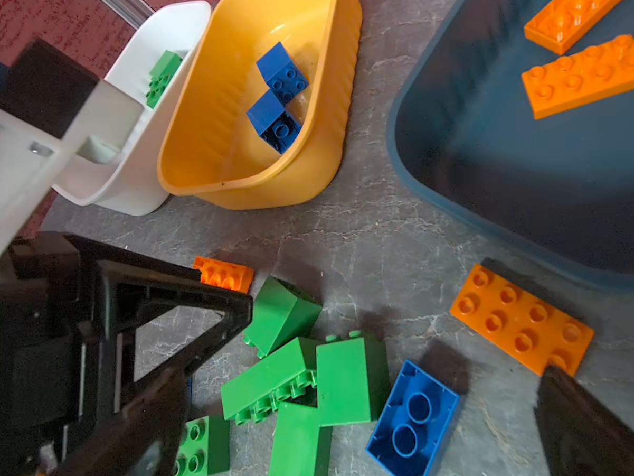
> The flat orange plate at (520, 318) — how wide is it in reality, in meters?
0.032 meters
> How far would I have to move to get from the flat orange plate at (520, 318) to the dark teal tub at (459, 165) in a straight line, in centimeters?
9.9 centimeters
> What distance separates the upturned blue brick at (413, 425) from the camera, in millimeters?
181 millimeters
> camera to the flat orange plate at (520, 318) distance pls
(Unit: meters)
0.187 meters
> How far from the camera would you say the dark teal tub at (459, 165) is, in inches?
9.7 inches
